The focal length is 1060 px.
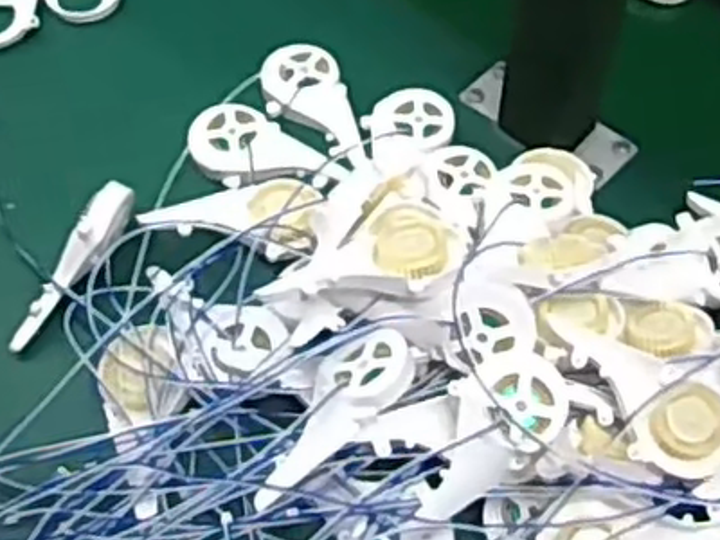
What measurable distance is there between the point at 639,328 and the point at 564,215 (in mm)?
73

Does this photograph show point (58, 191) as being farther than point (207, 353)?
Yes

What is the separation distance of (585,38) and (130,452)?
0.995ft

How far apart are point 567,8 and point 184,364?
0.26 m

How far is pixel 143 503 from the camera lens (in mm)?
465

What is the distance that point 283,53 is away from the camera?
23.95 inches

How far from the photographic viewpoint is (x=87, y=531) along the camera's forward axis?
46.3 centimetres

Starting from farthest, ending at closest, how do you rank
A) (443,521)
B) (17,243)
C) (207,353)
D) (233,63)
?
(233,63), (17,243), (207,353), (443,521)

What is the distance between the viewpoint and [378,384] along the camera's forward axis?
0.45 m

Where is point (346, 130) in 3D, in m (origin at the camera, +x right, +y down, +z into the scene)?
(-0.007, -0.078, 0.591)

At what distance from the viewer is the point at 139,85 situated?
63.0 centimetres

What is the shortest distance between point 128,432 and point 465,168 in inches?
8.68

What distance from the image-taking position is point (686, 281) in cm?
50.6

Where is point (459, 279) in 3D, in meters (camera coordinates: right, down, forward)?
(0.044, 0.004, 0.463)

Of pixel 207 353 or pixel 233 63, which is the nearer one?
pixel 207 353

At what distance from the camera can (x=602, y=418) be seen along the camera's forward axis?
0.46m

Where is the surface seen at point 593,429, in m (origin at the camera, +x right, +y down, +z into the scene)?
(0.104, 0.071, 0.465)

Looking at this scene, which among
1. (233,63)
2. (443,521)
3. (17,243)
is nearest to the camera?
(443,521)

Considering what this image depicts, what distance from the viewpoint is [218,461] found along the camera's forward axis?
48.4 centimetres

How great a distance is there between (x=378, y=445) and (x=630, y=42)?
14.31 inches

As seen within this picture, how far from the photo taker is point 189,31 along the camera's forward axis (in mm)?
652

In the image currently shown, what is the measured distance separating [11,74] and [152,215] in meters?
0.16
